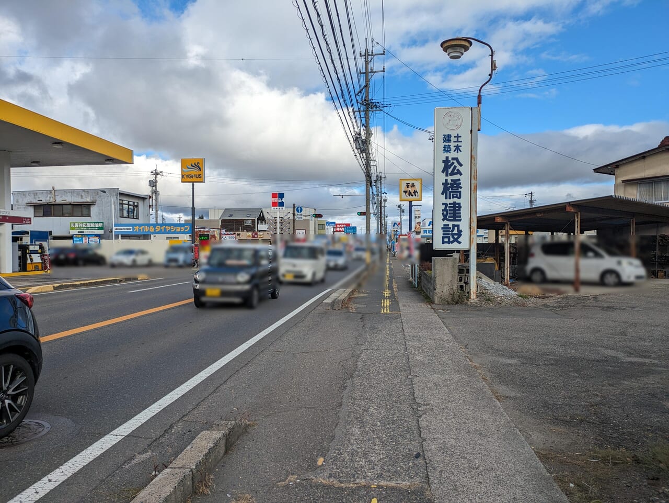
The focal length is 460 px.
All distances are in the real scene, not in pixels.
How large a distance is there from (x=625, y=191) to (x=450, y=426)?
27.4ft

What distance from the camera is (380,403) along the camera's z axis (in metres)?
5.35

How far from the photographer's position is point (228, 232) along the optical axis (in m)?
4.29

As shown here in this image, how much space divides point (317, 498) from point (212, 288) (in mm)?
1795

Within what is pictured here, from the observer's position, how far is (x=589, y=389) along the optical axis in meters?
6.08

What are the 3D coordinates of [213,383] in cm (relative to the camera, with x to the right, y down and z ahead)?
(-159, 174, 610)

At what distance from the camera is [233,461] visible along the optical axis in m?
4.02

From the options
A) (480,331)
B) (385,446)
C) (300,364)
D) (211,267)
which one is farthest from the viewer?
(480,331)

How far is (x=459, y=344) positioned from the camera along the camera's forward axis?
28.5 ft

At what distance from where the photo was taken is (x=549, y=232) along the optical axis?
2574 mm

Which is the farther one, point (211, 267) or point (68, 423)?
point (68, 423)

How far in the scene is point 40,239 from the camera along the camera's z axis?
2880 cm

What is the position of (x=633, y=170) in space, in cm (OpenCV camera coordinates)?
(637, -172, 988)

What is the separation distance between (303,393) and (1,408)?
10.1 ft

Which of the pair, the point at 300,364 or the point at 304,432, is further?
the point at 300,364

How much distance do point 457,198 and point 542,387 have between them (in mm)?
7825

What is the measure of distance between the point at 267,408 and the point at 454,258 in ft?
33.8

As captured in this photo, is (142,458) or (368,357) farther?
(368,357)

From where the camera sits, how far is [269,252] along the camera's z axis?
3.64 metres

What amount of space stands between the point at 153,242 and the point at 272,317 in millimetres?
8065

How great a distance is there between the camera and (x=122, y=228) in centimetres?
375

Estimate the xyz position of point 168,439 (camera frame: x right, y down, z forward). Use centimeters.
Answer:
(-156, 177, 435)

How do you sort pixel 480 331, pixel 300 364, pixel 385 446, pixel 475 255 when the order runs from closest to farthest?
pixel 385 446, pixel 300 364, pixel 480 331, pixel 475 255
